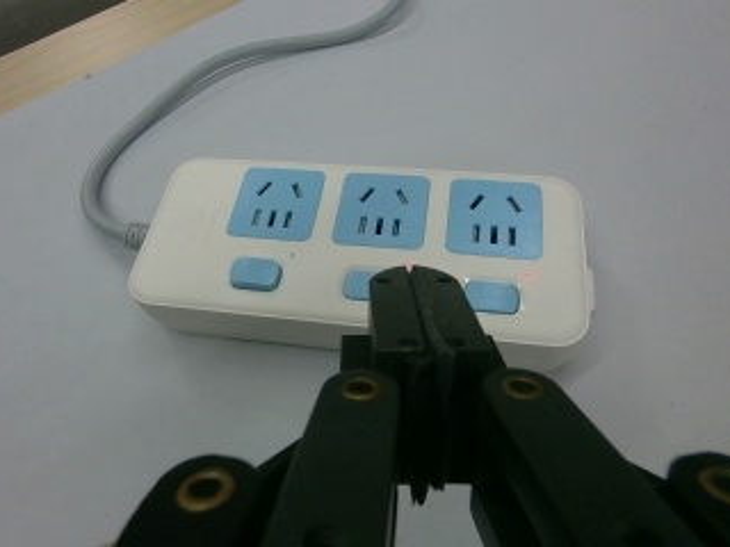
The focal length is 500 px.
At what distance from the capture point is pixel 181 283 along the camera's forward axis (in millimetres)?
183

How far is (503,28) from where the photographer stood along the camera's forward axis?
0.928 ft

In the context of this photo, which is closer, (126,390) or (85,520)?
(85,520)

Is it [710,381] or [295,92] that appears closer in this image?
[710,381]

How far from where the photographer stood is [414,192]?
191 mm

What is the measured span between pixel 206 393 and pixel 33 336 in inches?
3.38

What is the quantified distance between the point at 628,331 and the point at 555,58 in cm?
16.1

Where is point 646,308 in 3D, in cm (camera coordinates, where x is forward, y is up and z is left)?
(19.2, -1.4, -11.1)

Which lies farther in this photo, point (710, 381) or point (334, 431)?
point (710, 381)

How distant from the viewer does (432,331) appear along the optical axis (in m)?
0.09

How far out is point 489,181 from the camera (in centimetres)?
19.1

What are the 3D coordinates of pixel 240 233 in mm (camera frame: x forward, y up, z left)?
(190, 15, 48)

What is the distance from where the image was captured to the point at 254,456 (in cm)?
17.8

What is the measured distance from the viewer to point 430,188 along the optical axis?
0.19 meters

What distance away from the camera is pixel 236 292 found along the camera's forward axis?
0.18 metres

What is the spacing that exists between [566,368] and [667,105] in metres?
0.15

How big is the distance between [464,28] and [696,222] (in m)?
0.17

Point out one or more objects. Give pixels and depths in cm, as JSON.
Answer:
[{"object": "strip", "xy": [366, 245], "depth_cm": 18.2}]
